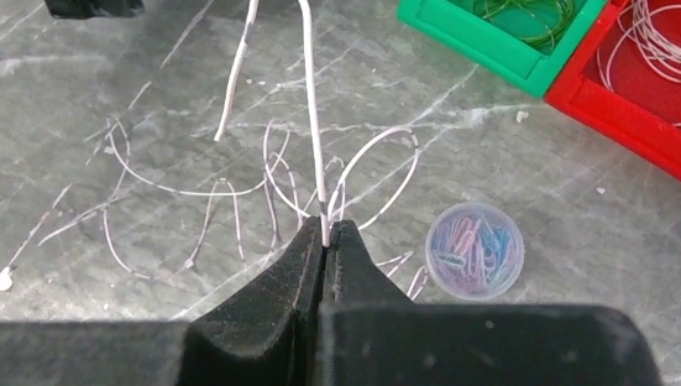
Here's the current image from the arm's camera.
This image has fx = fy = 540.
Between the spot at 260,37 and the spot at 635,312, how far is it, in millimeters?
341 millimeters
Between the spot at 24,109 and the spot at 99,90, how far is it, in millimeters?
65 millimeters
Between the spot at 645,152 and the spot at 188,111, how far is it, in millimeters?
332 millimeters
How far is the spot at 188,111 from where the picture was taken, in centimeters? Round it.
42 centimeters
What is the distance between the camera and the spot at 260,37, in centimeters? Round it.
43 centimeters
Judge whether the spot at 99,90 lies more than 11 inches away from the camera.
Yes
